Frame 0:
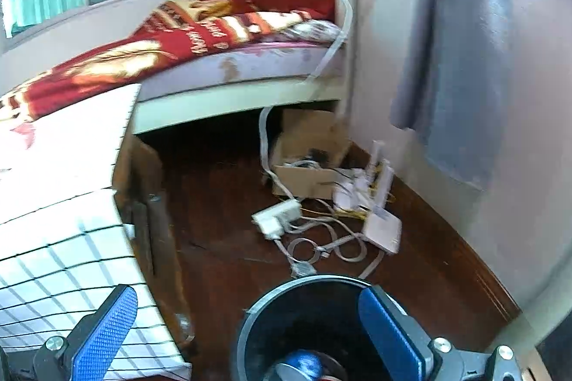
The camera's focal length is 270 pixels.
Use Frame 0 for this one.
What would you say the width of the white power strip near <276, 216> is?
I'd estimate 8.1cm.
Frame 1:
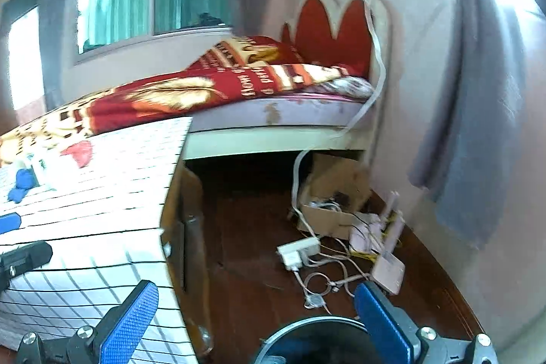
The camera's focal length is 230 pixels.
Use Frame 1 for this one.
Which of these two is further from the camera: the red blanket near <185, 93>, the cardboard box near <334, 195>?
The cardboard box is further away.
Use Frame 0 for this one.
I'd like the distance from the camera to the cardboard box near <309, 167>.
87.9cm or so.
